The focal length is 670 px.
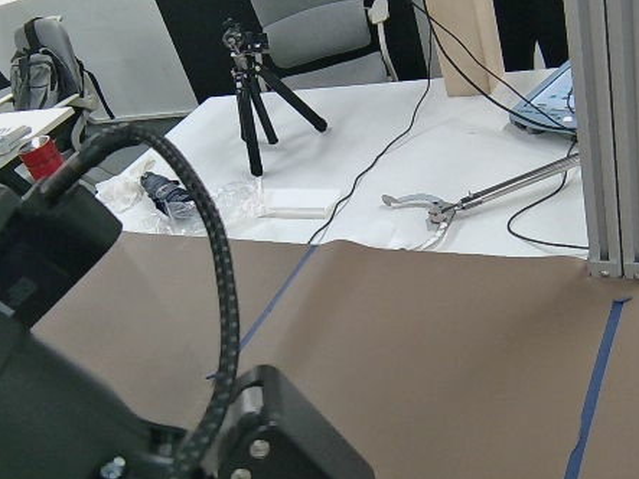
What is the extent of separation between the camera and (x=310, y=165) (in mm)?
1336

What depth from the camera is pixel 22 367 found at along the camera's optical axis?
0.154 m

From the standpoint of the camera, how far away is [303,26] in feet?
8.496

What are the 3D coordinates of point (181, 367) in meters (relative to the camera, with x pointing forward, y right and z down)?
(0.801, -0.166, 0.153)

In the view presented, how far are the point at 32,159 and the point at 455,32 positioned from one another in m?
0.817

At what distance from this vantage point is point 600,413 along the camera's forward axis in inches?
22.06

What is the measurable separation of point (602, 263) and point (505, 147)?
51.6cm

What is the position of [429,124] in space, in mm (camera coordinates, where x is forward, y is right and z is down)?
(1309, 215, -224)

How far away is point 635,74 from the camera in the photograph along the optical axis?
537 millimetres

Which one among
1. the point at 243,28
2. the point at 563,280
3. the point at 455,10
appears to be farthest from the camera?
the point at 243,28

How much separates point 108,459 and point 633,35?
0.513 meters

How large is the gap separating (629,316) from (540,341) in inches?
3.46

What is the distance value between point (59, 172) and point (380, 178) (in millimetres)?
1031

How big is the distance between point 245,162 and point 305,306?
690 millimetres

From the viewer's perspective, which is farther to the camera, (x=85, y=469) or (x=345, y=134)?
(x=345, y=134)

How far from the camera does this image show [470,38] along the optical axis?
1.274 metres

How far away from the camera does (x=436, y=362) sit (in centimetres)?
67.1

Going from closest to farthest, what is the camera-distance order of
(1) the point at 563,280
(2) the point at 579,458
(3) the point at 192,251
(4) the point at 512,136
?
(2) the point at 579,458 → (1) the point at 563,280 → (3) the point at 192,251 → (4) the point at 512,136

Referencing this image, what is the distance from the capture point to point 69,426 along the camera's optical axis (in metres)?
0.155

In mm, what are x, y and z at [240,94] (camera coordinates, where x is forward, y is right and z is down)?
(1346, -156, -287)

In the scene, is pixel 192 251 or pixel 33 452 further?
pixel 192 251

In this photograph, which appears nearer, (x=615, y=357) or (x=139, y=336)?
(x=615, y=357)

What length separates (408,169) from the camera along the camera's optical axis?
119.9 centimetres
